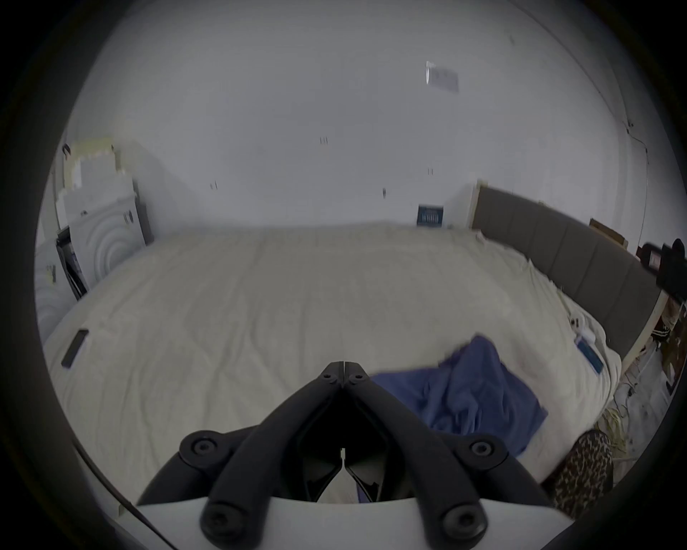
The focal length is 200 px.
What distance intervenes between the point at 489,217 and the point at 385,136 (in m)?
0.719

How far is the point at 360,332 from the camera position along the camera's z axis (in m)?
0.402

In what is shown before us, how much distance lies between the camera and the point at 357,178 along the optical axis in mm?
1014

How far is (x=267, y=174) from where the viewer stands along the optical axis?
3.134ft

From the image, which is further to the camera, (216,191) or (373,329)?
(216,191)

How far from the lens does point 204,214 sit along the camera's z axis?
1013 mm

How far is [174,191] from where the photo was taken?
90.5 cm

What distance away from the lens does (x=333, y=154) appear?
3.078 feet

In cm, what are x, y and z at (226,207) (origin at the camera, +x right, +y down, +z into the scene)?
(-68.5, -39.5, 101.5)

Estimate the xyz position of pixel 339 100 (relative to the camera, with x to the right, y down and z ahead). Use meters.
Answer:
(-0.026, -0.901, 0.785)

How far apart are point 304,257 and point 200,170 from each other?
0.905 m

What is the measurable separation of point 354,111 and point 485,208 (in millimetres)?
889

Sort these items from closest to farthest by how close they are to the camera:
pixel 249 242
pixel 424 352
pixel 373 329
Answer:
pixel 424 352 → pixel 373 329 → pixel 249 242

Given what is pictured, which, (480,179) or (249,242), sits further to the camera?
(480,179)

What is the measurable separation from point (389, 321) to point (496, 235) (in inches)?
34.72

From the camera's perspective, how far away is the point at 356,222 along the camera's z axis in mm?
1133

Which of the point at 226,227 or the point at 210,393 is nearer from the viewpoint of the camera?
the point at 210,393

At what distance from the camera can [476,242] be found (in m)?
0.860

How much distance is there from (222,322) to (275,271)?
0.802 ft

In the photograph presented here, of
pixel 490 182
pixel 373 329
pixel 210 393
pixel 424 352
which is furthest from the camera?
pixel 490 182

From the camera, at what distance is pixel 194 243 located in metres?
0.811

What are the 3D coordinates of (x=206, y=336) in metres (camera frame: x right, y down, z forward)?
(-0.292, 0.130, 0.353)

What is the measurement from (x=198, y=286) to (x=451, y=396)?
66.7cm
